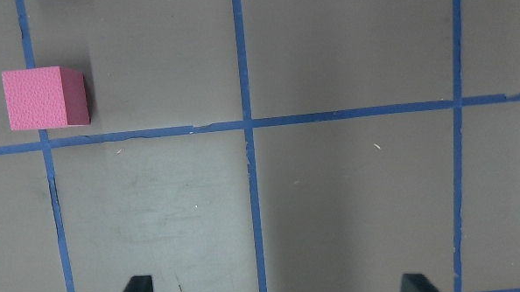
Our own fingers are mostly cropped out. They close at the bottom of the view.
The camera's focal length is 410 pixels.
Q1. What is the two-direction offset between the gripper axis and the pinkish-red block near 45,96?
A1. left by 8.6 in / up by 2.8 in

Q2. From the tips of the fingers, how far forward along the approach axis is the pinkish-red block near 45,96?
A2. 10.5 in

